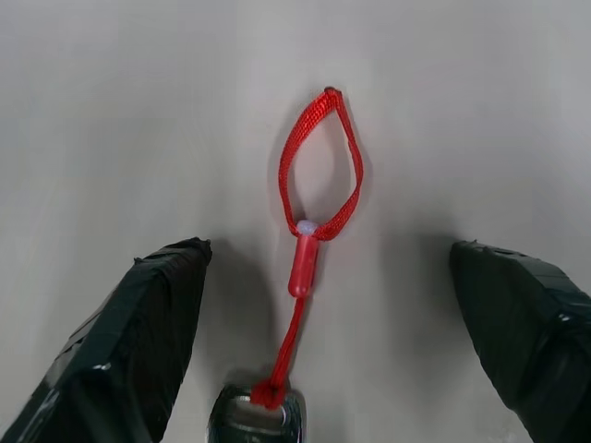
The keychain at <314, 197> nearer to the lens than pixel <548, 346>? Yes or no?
No.
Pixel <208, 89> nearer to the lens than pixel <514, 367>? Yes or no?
No.
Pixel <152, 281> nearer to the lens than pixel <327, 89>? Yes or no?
Yes.
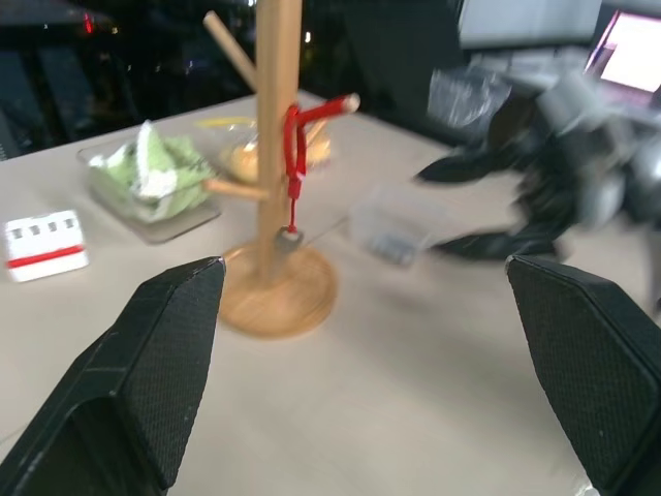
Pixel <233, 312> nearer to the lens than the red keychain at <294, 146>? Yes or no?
No.
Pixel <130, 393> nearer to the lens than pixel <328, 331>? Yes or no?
Yes.
